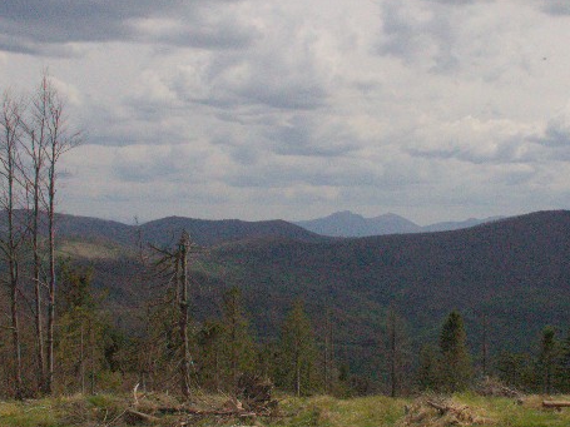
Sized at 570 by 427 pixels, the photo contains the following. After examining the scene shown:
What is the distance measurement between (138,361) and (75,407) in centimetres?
3240

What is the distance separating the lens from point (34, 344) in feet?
151

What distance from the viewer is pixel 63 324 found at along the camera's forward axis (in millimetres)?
50133

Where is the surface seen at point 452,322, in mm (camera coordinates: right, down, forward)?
(15341, 9900, 64583)

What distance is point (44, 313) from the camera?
32980mm

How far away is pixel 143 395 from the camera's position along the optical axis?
2232cm

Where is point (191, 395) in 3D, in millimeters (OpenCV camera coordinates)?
(-2809, 5556, 22490)

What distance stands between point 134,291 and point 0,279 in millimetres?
15170

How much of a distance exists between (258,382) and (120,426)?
3.94m

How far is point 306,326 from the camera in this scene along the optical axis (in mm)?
77443

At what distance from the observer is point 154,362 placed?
146 ft

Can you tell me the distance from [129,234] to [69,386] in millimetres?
13928

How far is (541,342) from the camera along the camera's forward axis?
64.4m

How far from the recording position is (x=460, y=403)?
17240 mm

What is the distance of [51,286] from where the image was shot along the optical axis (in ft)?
93.8

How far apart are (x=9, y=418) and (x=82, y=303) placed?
37.0 metres

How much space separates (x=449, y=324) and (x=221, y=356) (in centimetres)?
2063

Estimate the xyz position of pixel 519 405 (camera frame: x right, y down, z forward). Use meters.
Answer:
(6.17, 5.03, 18.51)
